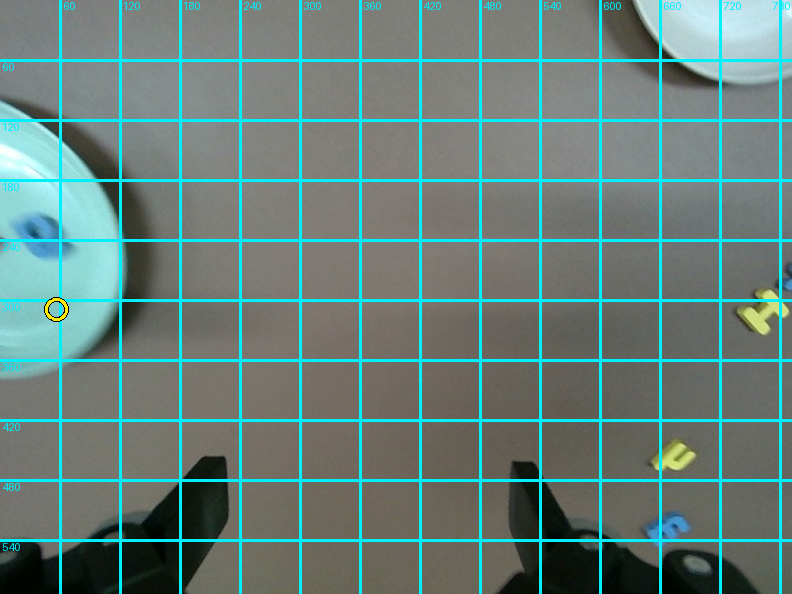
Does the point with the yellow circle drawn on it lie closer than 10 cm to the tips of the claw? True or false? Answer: False.
